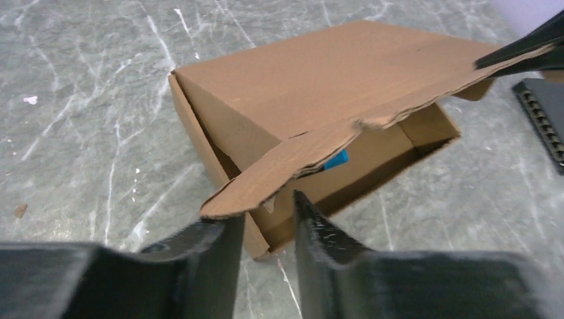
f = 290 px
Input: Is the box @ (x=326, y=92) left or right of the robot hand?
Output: right
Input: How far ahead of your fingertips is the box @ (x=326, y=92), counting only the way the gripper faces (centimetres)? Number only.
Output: 7.0
